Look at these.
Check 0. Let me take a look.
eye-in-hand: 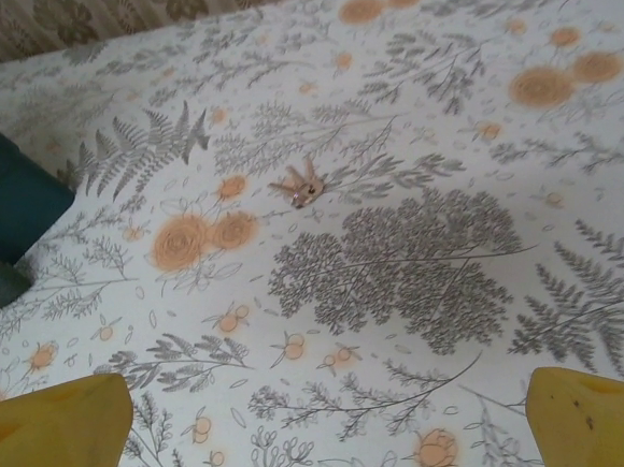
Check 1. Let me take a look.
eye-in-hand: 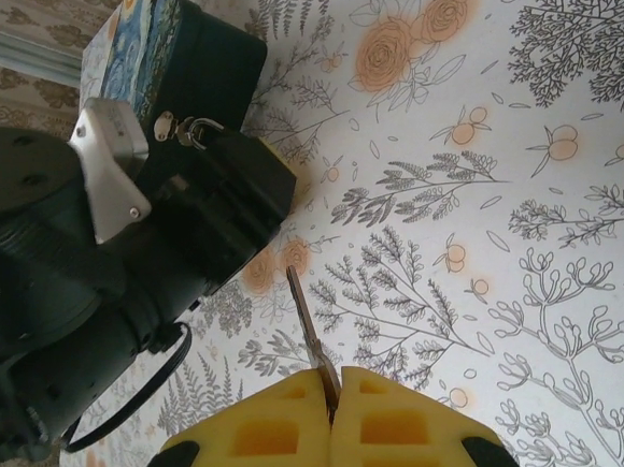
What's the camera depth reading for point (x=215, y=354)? 14.0 inches
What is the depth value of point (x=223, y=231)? 8.8 inches
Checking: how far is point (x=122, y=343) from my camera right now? 7.4 inches
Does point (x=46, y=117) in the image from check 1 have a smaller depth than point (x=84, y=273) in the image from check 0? No
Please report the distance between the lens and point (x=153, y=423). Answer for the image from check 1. 16.9 inches
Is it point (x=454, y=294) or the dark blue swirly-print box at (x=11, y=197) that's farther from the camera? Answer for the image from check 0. The dark blue swirly-print box at (x=11, y=197)
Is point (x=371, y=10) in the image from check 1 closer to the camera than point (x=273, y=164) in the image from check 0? Yes
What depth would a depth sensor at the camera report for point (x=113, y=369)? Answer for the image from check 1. 7.3 inches
